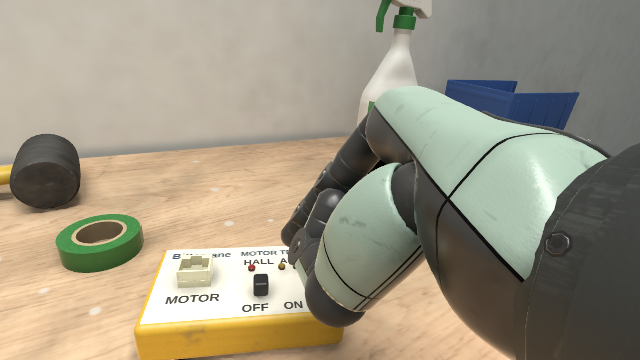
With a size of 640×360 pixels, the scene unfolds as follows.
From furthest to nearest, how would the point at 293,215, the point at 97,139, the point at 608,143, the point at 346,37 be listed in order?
the point at 608,143
the point at 346,37
the point at 97,139
the point at 293,215

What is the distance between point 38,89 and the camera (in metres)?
0.44

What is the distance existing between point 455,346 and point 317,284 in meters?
0.18

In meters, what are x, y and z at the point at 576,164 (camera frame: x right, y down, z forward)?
(0.047, -0.003, 0.062)

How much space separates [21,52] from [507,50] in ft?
3.21

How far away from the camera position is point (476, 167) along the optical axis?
0.07m

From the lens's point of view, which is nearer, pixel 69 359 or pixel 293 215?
pixel 293 215

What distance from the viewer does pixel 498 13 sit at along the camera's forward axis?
2.602 ft

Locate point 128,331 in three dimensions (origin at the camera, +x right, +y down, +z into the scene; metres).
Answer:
(-0.129, 0.102, 0.225)

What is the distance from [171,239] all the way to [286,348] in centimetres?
16.7

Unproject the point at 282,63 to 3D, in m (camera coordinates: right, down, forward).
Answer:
(-0.065, -0.203, 0.584)

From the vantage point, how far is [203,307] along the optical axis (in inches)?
8.31

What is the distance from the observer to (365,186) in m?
0.10

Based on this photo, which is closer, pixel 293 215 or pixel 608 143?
pixel 293 215

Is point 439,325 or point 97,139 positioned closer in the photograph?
point 439,325

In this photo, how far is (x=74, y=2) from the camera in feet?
1.38

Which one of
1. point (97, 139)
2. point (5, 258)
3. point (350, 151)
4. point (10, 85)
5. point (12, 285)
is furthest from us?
point (97, 139)

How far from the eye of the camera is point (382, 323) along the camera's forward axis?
251 mm

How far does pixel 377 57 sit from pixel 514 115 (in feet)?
0.92

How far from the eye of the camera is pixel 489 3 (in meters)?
0.77

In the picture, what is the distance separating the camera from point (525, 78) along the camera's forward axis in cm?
94.7

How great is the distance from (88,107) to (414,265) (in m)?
0.53

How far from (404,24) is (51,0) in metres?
0.46
